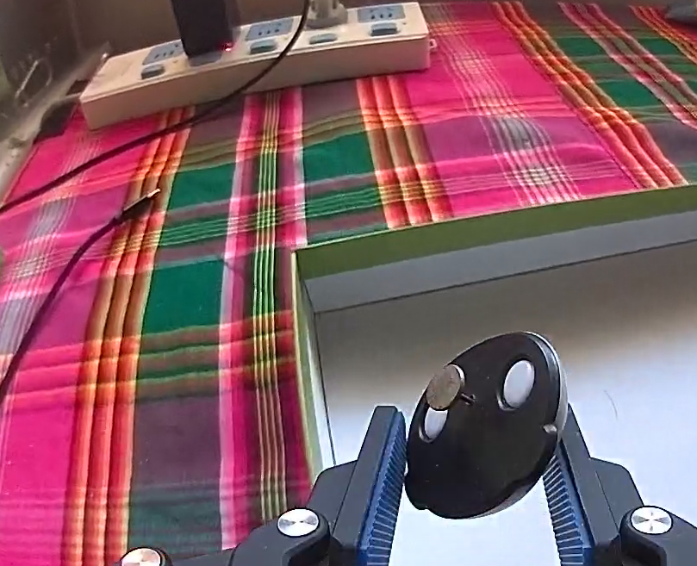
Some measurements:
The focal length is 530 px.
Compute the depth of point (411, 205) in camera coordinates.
241 millimetres
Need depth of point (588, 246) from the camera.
195 millimetres
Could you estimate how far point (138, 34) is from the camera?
487 millimetres
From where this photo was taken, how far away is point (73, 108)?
385 millimetres
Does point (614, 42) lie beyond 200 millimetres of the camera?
Yes
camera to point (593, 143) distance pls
259 millimetres
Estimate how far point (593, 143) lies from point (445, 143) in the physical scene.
81 millimetres
